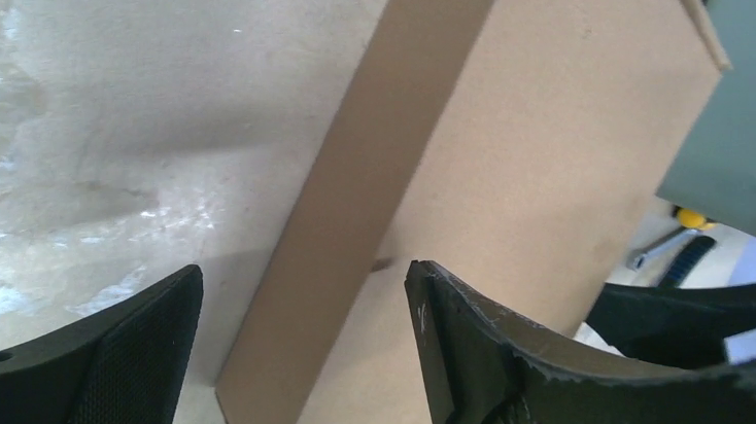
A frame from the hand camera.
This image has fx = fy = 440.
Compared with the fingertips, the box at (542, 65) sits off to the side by 0.08 metres to the right.
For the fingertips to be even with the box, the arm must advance 0.06 metres.
